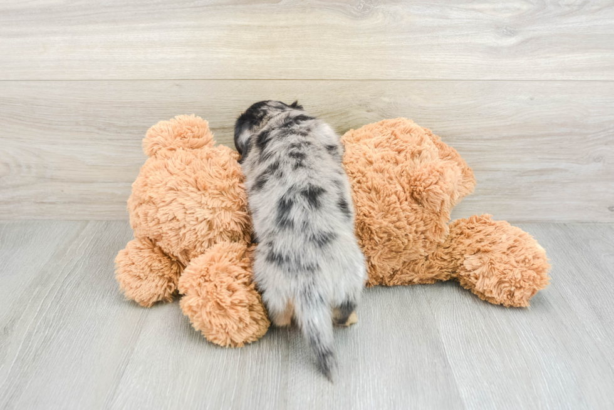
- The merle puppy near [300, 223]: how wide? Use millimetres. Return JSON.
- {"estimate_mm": 96}
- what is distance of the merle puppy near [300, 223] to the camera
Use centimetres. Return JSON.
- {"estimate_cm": 48.1}
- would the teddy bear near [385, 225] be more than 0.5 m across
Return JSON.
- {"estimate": false}
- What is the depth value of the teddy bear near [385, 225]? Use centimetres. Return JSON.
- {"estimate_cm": 54.9}
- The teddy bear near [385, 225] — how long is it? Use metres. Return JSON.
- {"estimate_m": 0.437}
